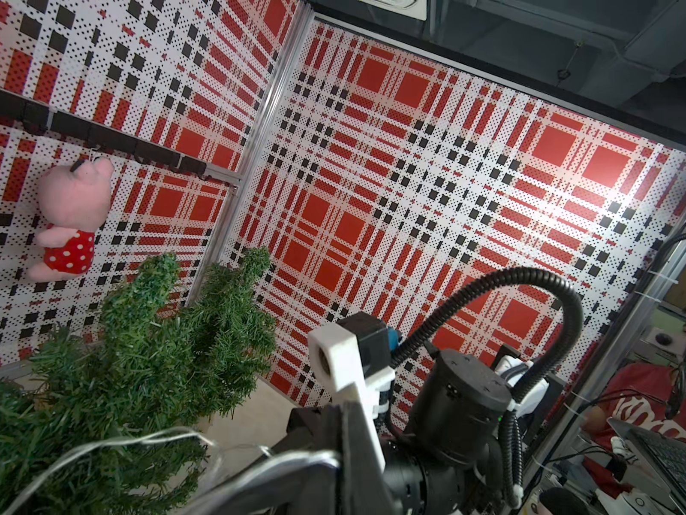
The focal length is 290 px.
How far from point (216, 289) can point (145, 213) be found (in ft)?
1.008

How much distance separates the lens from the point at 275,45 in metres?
0.779

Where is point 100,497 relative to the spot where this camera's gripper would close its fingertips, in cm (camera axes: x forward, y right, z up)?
(13.9, -19.7, -13.3)

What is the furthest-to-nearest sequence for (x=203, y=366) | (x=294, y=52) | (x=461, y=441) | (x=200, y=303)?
(x=294, y=52) > (x=200, y=303) > (x=203, y=366) > (x=461, y=441)

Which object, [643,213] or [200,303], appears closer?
[200,303]

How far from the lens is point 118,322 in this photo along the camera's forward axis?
248mm

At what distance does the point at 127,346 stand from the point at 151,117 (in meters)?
0.495

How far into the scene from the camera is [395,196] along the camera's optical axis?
30.50 inches

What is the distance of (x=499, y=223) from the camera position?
713mm

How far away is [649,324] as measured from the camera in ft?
2.061

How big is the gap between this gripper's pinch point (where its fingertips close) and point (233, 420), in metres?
0.692

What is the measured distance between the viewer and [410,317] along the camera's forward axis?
0.781 m

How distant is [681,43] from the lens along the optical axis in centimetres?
188.7

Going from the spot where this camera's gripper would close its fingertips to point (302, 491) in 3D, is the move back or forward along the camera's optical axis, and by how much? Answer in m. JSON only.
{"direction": "back", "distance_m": 0.036}

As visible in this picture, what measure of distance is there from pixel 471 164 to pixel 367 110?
12.01 inches

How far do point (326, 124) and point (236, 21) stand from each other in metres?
0.297

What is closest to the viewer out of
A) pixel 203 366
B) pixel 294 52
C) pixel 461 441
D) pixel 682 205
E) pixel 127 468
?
pixel 461 441

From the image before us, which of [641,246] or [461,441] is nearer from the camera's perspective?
[461,441]

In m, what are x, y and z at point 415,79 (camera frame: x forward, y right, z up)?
(0.746, 0.188, 0.432)

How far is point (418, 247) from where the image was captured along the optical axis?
0.766 metres

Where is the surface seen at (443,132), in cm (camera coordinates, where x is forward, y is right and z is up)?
(73.5, 25.6, 29.7)

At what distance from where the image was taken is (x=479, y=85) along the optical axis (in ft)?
2.322

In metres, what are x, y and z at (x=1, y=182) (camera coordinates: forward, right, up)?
(0.434, -0.521, 0.107)

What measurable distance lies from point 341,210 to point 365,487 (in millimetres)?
776

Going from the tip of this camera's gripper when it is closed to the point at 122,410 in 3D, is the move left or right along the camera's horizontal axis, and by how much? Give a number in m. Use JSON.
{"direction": "left", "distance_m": 0.214}

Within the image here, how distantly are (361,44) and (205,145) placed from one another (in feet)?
1.593
